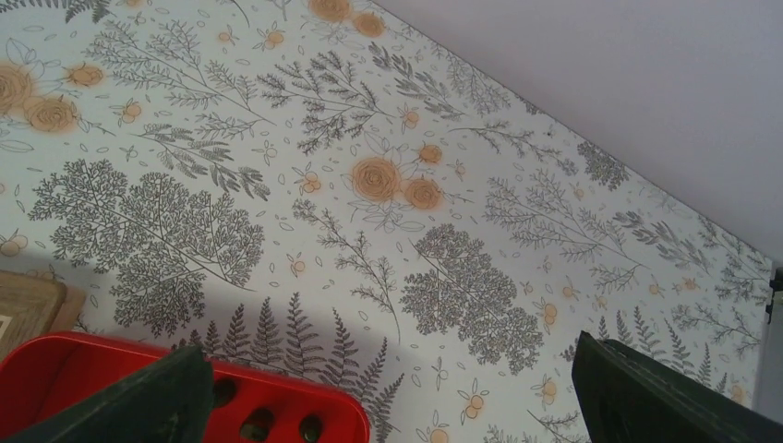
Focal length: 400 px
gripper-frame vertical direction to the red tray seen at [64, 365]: down
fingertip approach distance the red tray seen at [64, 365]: 10.0 centimeters
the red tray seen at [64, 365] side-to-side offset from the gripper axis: 20.2 centimeters to the left
